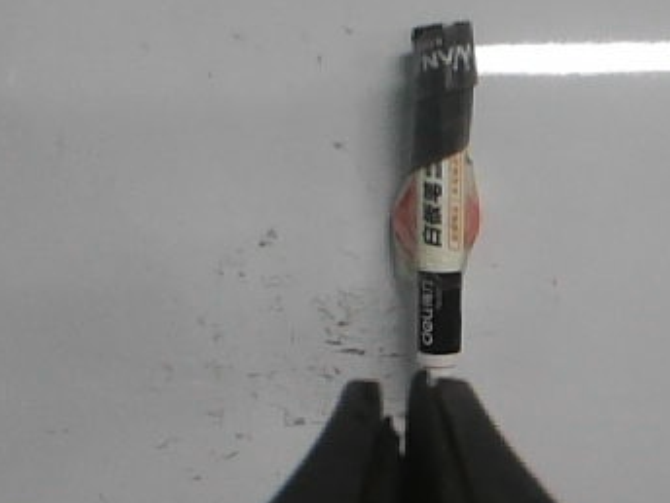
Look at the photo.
**Question:** For the log: distance between the spot at <2, 351> and the spot at <550, 410>, in centimeters?
**Answer:** 20 centimeters.

**Question:** What depth would a depth sensor at the camera report for the spot at <550, 410>, in centimeters?
**Answer:** 34 centimeters.

**Question:** Distance of the spot at <271, 234> relative to the spot at <443, 162>, in centimeters?
**Answer:** 7 centimeters.

**Question:** Estimate depth: the spot at <302, 447>. Measure in centimeters.
**Answer:** 35 centimeters.

**Question:** What's the range from the camera to the spot at <180, 482>, in centimeters?
**Answer:** 35 centimeters.

